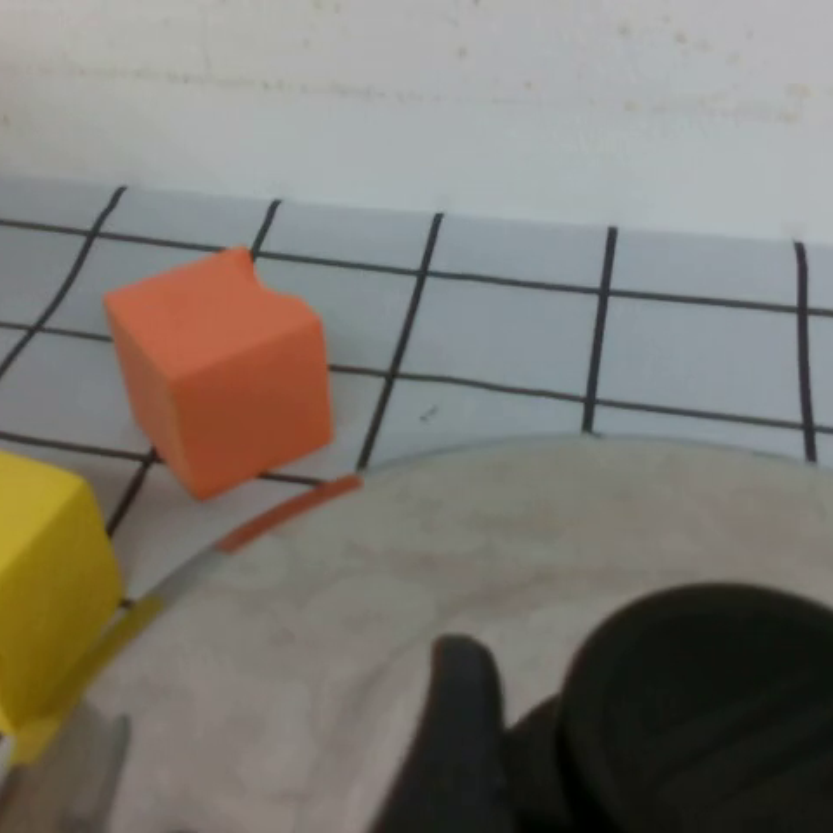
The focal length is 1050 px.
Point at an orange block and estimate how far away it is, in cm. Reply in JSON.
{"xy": [219, 354], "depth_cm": 21.1}
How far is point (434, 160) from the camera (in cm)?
29.4
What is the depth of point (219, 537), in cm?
21.6
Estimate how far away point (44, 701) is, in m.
0.187
